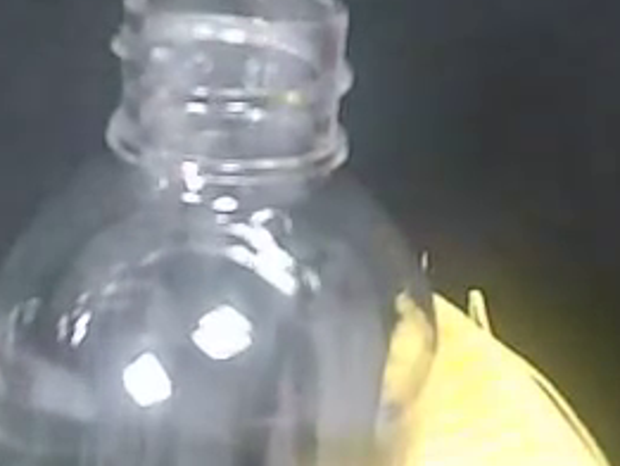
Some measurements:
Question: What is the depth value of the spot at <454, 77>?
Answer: Roughly 158 mm.

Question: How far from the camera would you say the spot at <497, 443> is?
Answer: Roughly 107 mm.

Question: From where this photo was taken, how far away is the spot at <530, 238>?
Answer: Roughly 162 mm.

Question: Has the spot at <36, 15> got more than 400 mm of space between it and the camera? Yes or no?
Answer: No.

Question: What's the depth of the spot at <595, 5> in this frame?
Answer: Roughly 156 mm.

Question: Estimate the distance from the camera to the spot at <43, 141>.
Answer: Roughly 160 mm.

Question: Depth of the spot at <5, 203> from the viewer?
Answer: Roughly 162 mm.

